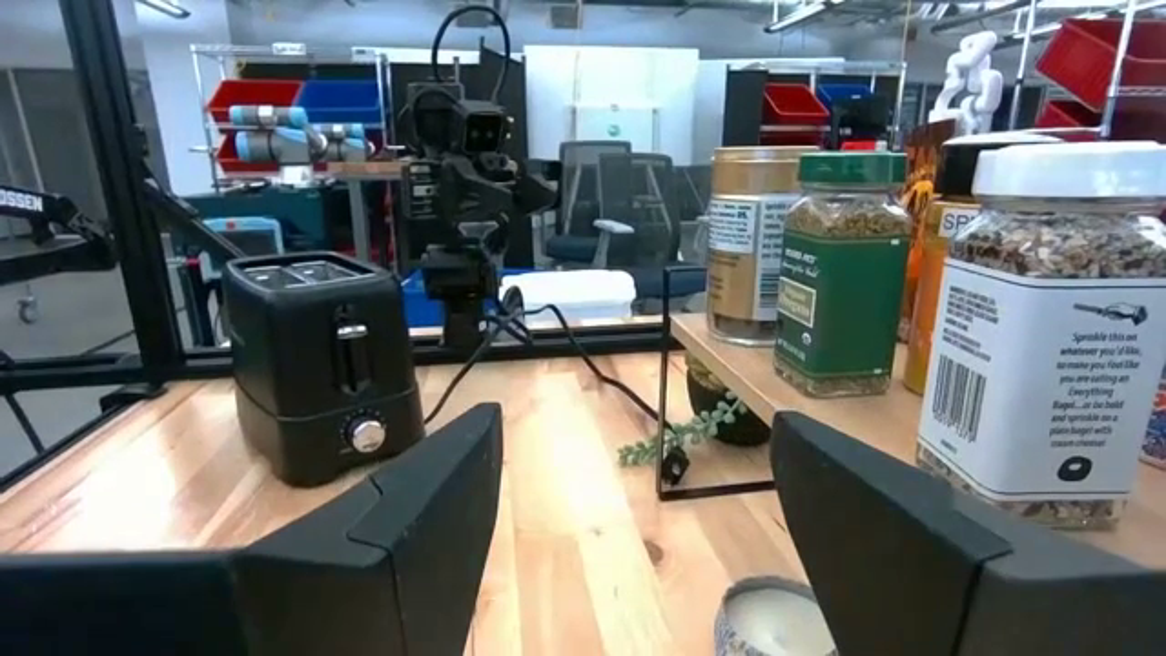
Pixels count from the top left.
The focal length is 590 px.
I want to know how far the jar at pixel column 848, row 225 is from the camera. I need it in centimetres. 24.6 centimetres.
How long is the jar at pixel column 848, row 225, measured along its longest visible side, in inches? 4.1 inches.
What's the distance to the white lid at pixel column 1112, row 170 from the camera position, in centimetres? 14.1 centimetres.
